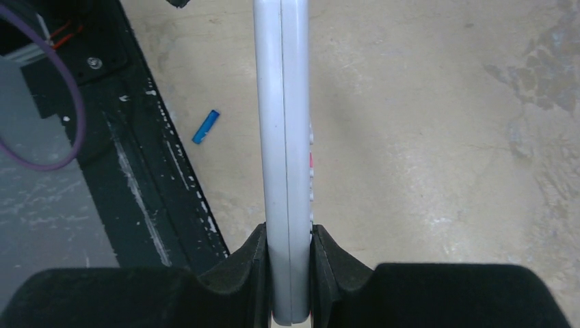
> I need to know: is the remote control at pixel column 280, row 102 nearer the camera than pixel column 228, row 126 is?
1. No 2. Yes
2
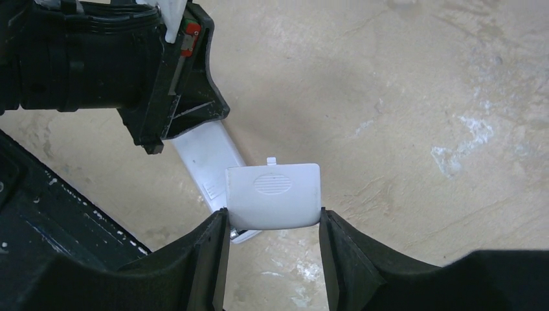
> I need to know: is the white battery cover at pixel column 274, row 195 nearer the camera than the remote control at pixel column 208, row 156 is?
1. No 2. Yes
2
